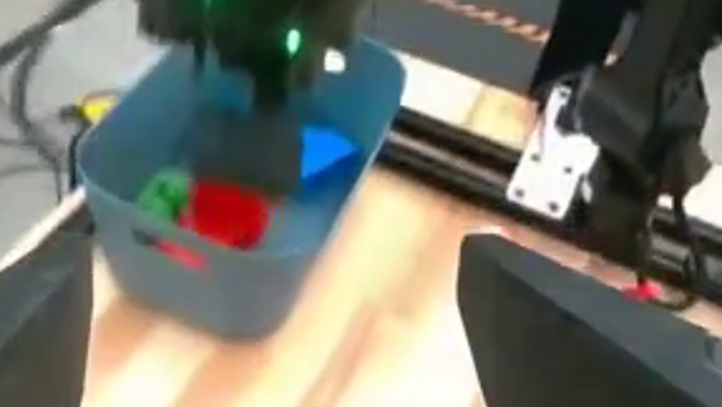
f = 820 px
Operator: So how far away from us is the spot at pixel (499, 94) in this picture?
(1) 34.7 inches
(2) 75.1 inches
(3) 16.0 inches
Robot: 1
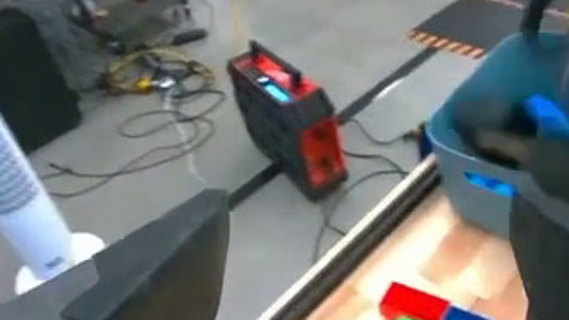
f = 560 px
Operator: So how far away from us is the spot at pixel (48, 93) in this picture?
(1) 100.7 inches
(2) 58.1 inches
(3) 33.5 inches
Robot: 1
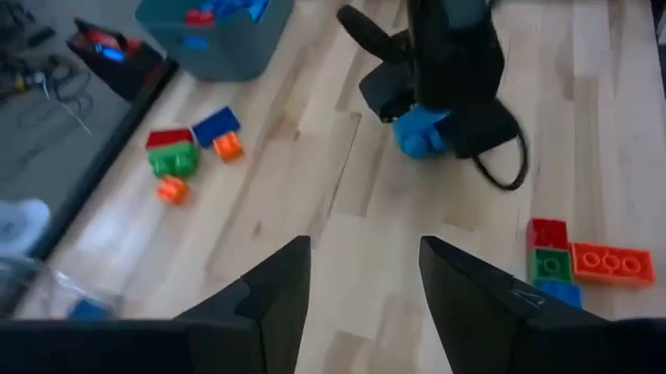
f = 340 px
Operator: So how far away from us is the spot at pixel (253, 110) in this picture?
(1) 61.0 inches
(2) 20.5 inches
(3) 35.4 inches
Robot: 2
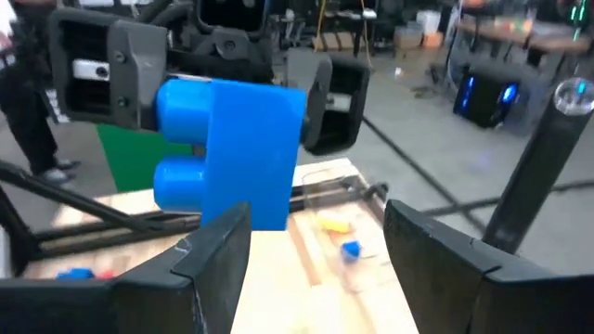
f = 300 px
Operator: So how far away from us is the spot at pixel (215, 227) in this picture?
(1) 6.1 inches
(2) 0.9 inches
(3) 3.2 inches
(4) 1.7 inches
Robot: 3
